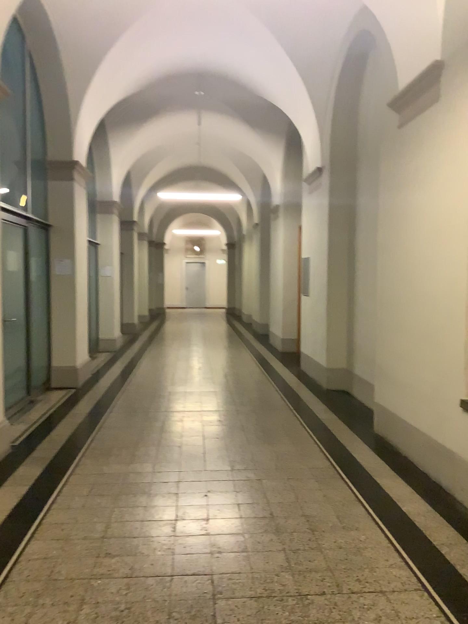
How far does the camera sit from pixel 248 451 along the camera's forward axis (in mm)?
4418

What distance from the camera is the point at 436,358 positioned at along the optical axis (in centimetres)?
378

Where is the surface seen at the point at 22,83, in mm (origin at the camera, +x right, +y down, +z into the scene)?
(-1821, -1918, 4473)

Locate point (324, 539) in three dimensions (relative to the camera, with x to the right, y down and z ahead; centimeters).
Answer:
(52, 132, 294)

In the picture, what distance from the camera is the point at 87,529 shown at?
9.96ft

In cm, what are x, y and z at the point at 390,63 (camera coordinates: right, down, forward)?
(142, -218, 468)

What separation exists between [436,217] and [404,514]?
2077mm

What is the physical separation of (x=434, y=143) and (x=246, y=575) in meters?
3.19

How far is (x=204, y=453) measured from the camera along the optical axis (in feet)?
14.3

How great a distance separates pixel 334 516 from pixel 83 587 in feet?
5.03

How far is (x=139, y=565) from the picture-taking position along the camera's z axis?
266 cm

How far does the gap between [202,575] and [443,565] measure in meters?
1.25

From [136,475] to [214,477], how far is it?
0.58m

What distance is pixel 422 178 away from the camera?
13.4 ft

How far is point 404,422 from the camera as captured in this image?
444 cm

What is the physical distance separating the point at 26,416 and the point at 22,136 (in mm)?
2508

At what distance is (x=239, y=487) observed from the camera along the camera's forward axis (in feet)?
12.0

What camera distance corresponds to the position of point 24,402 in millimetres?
4961
